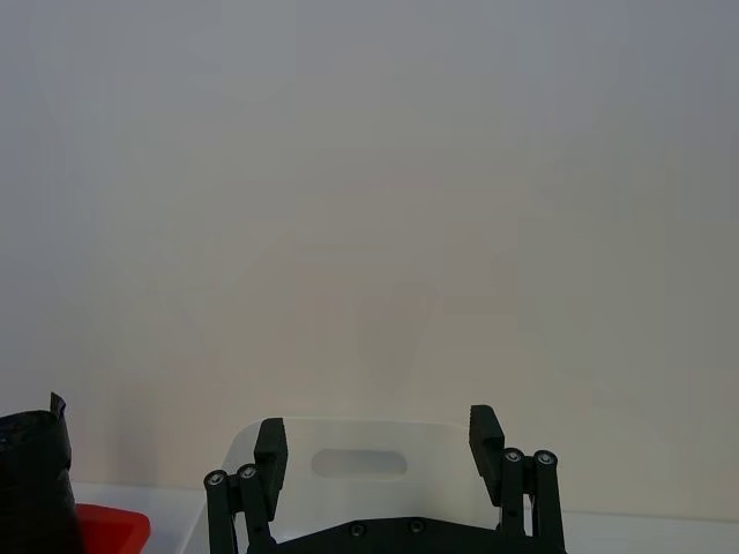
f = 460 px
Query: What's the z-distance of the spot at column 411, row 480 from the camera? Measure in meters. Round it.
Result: About 0.37 m from the camera.
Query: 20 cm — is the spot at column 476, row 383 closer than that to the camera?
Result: No
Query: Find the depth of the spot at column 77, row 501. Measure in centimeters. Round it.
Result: Looks like 42 cm.
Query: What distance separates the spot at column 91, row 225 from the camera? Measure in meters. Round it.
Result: That's 0.35 m.
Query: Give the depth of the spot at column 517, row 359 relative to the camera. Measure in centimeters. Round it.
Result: About 38 cm from the camera.
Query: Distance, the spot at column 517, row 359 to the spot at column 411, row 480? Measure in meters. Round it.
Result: Somewhere around 0.13 m.
